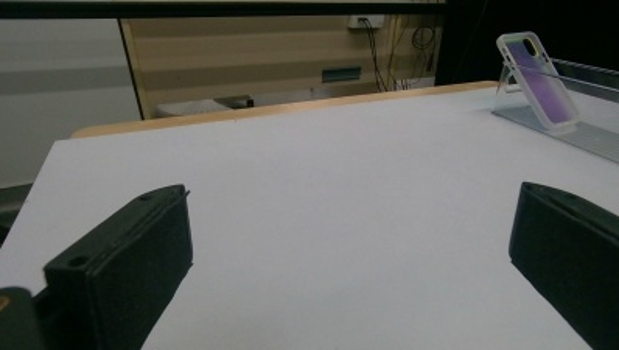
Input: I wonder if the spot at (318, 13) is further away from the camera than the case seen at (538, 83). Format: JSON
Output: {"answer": true}
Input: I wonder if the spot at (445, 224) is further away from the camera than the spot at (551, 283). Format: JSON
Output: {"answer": true}
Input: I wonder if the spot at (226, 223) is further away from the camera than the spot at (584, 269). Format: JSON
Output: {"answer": true}
